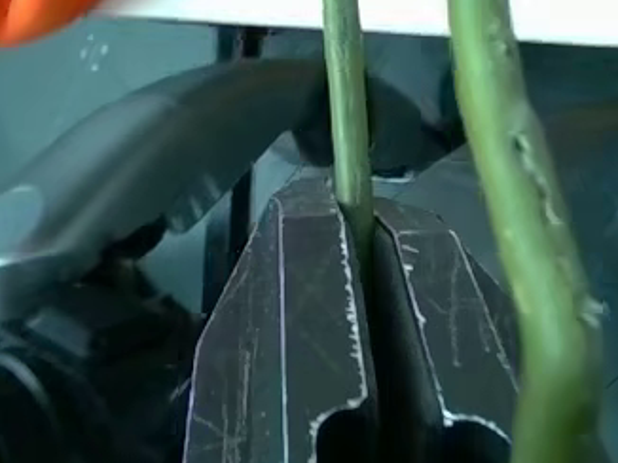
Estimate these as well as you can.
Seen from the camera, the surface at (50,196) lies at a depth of 445 millimeters.
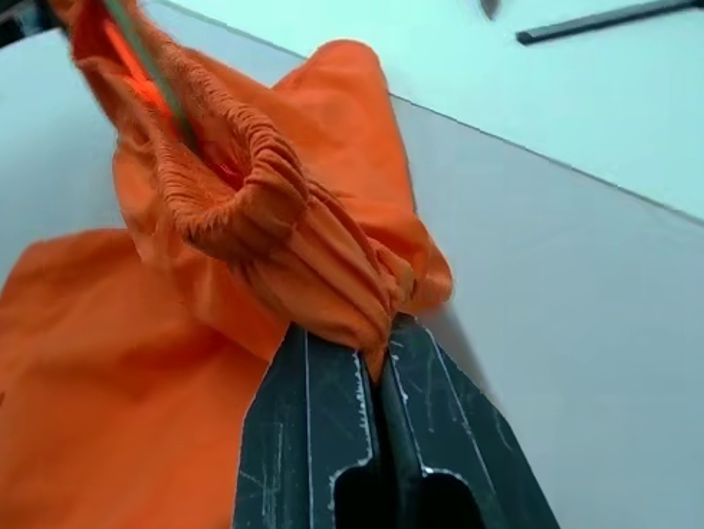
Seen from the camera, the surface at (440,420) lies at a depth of 66 millimeters.
